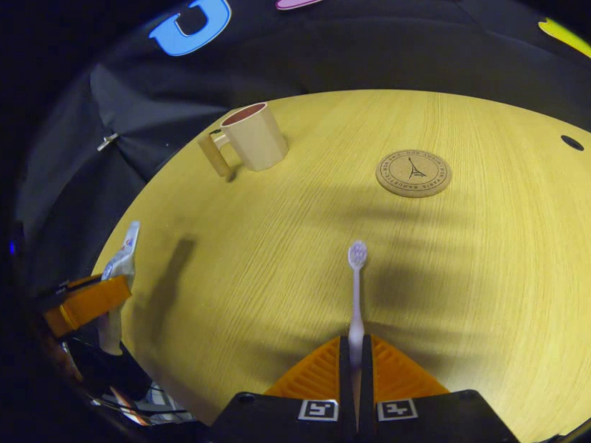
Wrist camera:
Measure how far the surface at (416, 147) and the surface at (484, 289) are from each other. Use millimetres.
Just about 234 mm.

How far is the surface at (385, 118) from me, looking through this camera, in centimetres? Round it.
I'd estimate 35 cm.

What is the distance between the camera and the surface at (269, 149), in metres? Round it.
Roughly 0.34 m from the viewpoint.

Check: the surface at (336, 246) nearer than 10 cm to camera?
No

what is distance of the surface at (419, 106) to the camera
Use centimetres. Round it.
Roughly 35 cm from the viewpoint.

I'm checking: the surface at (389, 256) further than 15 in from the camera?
No

